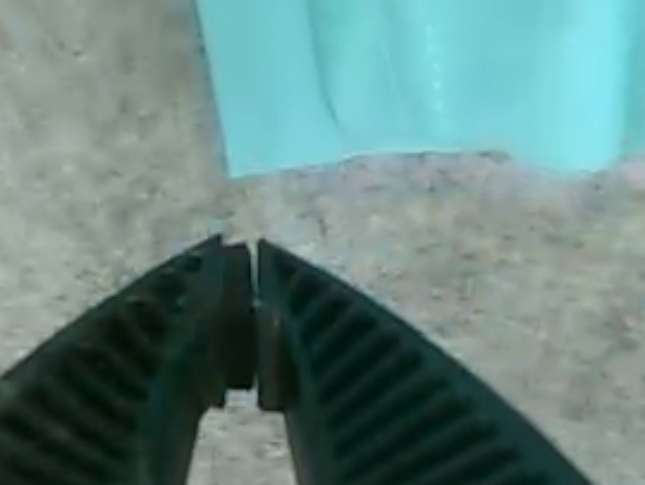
(1) Report the depth value at the spot at pixel 292,156. Measure in cm.
Solution: 15.2
(2) Work out how far the spot at pixel 94,383 is from the camera's viewpoint. Measure in cm.
Solution: 10.7
(3) Find the distance between the spot at pixel 455,134 and the camera. Measure in cm.
Solution: 14.5
(4) Between the spot at pixel 170,197 and the spot at pixel 643,416, what's the distance, in cm?
Solution: 8.1
(5) Which one is more in the foreground, the spot at pixel 10,436 or the spot at pixel 170,197?
Solution: spot at pixel 10,436
(6) Give me the depth of the spot at pixel 450,192. Measure in cm.
Solution: 15.3
(7) Could you work out the distance between the spot at pixel 10,436 and the spot at pixel 450,192, in cm?
Solution: 7.5
